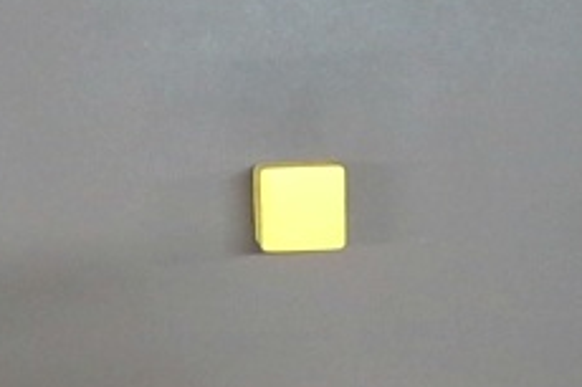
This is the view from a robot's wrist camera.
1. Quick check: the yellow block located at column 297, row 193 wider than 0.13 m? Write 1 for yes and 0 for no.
0
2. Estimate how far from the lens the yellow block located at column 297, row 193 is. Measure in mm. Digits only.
574
